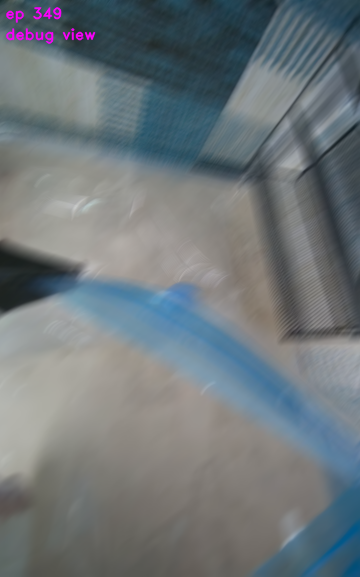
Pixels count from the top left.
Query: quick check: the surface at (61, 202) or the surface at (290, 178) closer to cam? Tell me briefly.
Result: the surface at (61, 202)
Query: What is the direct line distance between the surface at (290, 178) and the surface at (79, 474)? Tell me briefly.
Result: 23.0 in or so.
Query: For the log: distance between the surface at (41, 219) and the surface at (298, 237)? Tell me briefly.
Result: Close to 17.4 in.
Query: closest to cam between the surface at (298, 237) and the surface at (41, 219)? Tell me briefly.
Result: The surface at (41, 219), it seems.
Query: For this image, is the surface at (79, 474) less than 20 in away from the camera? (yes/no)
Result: yes
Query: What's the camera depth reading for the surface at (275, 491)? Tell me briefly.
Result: Close to 11.9 in.
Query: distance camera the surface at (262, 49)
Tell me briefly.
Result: I'd estimate 11.9 in.
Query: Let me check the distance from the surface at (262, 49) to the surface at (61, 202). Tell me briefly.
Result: approx 14.8 in
